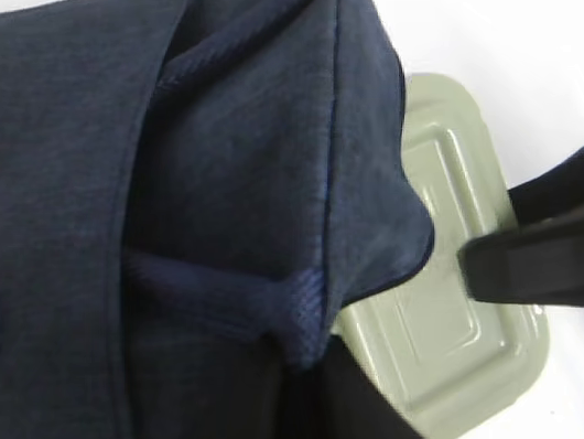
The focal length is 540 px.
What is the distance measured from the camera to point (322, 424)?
85mm

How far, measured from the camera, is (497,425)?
0.386 m

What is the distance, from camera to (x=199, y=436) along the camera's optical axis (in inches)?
3.00

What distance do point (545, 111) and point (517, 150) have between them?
0.063 meters

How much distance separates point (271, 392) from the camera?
8.7cm

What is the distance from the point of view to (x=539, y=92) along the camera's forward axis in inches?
20.18

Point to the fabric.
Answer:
(244, 191)

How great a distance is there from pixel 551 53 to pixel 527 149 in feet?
0.403

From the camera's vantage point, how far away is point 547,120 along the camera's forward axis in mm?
504

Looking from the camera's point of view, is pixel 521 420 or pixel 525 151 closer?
pixel 521 420

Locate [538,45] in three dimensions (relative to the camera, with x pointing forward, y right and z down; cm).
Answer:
(53.2, 23.9, -16.9)

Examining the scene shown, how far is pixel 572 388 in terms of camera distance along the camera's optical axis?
0.420m

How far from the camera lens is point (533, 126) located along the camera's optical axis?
49.5cm

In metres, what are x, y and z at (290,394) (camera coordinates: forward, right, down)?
(0.092, 0.000, 0.030)

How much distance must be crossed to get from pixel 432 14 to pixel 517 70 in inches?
3.81
